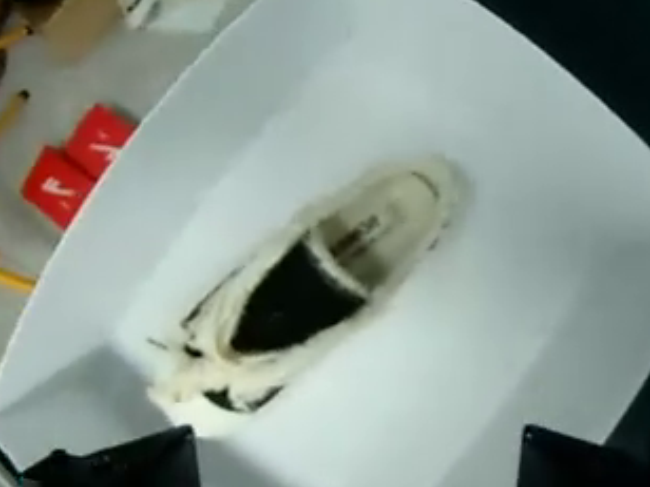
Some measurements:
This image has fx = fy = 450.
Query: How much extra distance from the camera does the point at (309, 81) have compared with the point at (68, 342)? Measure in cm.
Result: Approx. 7.7cm.
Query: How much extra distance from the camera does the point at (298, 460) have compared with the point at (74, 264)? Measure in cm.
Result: Approx. 9.8cm.
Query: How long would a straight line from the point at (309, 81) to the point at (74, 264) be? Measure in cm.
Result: Approx. 22.5cm.
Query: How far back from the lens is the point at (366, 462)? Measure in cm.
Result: Approx. 32.3cm.
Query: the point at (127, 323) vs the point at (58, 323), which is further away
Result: The point at (127, 323).
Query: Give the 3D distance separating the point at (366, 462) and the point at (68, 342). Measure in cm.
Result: Approx. 24.3cm.
